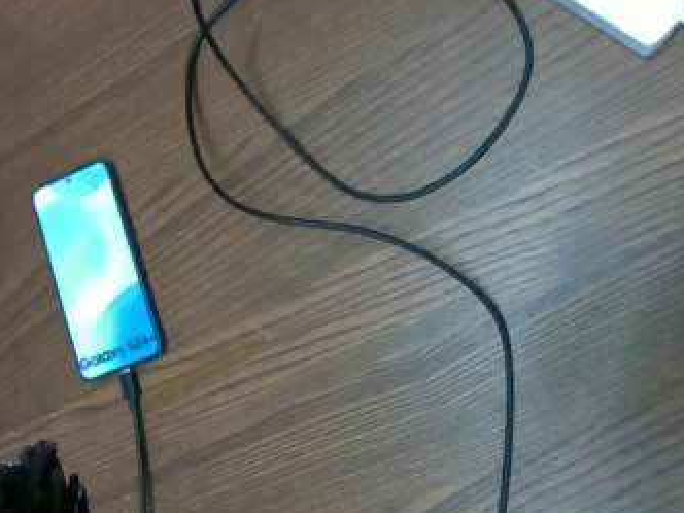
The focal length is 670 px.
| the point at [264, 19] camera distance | 503 millimeters |
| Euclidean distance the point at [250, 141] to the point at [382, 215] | 117 millimeters |
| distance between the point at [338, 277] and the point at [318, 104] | 126 millimeters |
